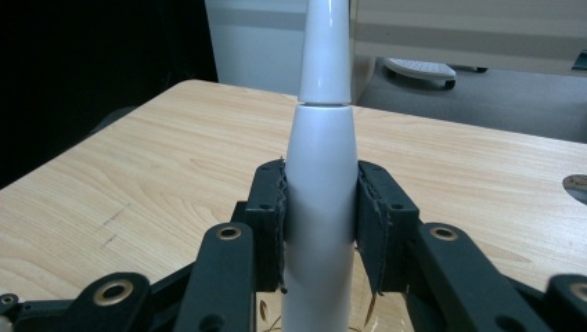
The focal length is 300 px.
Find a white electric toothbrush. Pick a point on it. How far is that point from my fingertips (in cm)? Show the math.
Where the fingertips would meet: pixel (316, 183), depth ~ 11.2 cm
White electric toothbrush: pixel (320, 162), depth ~ 8.8 cm
Forward = object depth - fingertip depth = 8.8 - 11.2 = -2.4 cm
Right of the fingertips ~ -0.1 cm
Down from the fingertips ~ -0.7 cm
Straight-line distance = sqrt(forward**2 + right**2 + down**2) = sqrt((-2.4)**2 + (-0.1)**2 + (-0.7)**2) = 2.5 cm
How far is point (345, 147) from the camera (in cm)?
8.9
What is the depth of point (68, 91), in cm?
127.2
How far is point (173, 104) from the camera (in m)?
0.454
